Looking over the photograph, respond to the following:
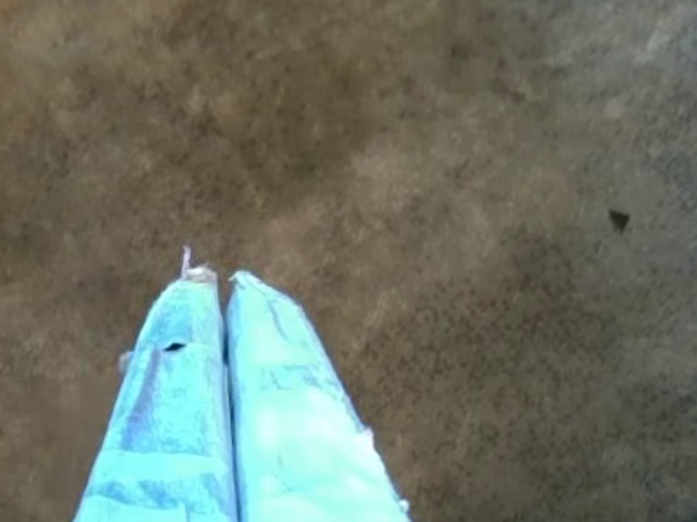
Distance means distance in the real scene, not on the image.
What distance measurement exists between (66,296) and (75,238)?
0.119 feet

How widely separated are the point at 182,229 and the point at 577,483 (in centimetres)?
28.6

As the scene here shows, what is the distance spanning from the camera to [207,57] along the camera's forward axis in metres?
0.592

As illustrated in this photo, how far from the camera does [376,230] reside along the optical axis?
602 mm

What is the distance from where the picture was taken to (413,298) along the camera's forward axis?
60.2 cm

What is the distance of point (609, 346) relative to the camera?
624 millimetres

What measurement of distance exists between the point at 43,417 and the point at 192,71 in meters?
0.232

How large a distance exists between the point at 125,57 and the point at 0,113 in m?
0.084

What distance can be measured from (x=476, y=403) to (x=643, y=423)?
10.3 centimetres

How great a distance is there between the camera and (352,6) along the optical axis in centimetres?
61.4

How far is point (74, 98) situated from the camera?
0.572m

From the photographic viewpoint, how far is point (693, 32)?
25.88 inches

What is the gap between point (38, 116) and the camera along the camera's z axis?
0.566 metres

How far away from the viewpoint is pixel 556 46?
63.8 cm

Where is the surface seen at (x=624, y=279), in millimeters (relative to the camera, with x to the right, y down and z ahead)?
(162, 13, 631)

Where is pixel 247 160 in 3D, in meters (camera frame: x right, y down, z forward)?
(-0.064, -0.061, 0.590)

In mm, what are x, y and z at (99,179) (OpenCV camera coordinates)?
(-153, -51, 569)

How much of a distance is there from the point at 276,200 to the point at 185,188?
5.6 cm
